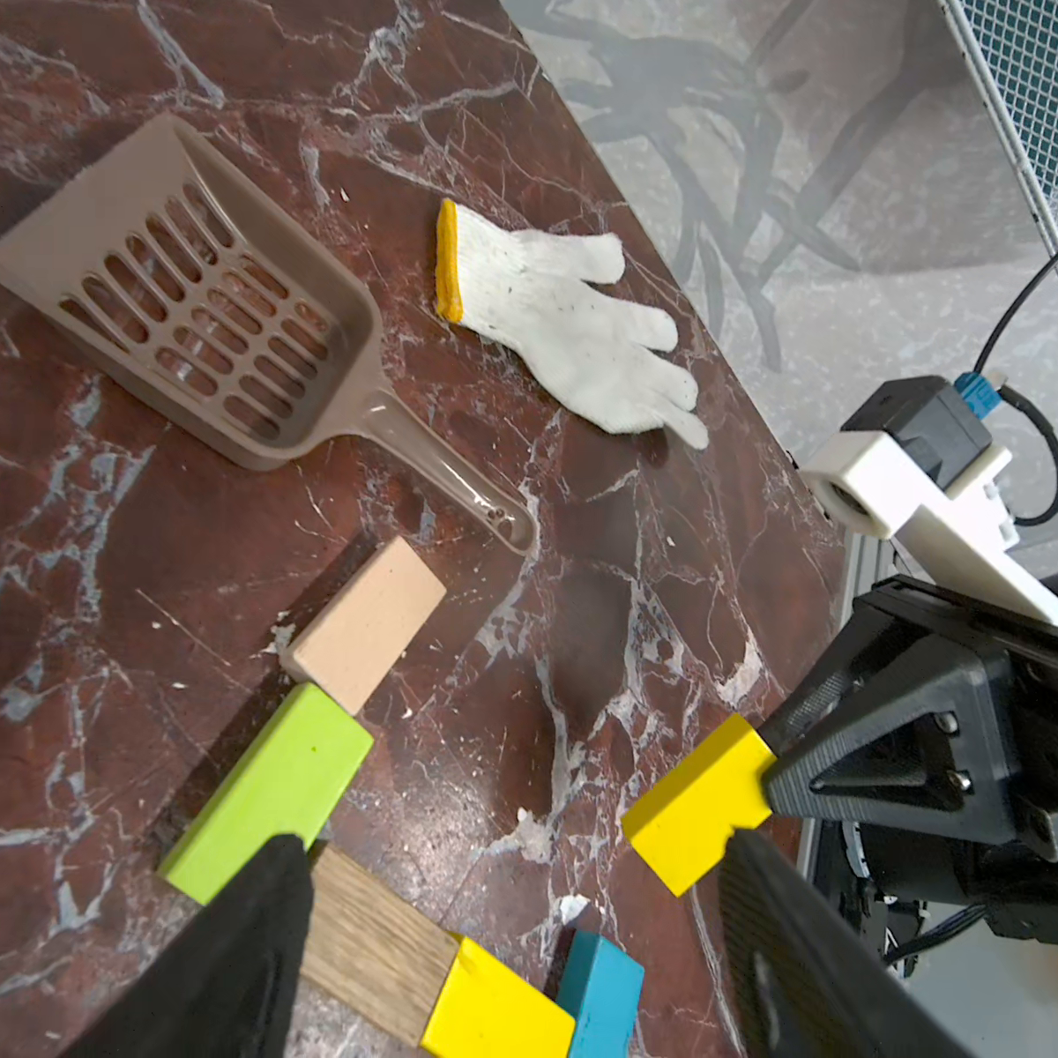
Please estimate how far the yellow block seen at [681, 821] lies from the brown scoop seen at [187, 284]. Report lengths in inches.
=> approximately 10.1in
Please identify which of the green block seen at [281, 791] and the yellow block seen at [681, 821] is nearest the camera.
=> the green block
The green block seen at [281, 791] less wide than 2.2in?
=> yes
